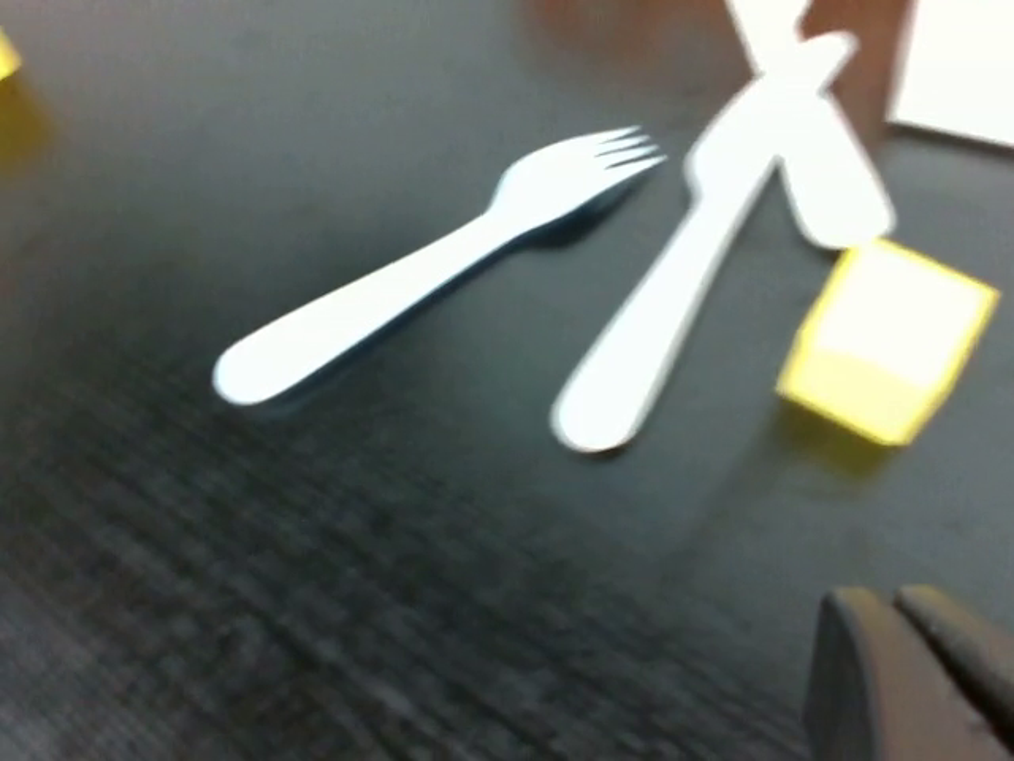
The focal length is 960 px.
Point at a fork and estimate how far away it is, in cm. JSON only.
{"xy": [550, 183], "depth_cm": 30.2}
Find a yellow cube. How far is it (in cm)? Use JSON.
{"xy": [892, 328], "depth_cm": 24.6}
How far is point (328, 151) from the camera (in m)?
0.321
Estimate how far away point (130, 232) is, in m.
0.311
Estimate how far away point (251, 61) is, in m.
0.337
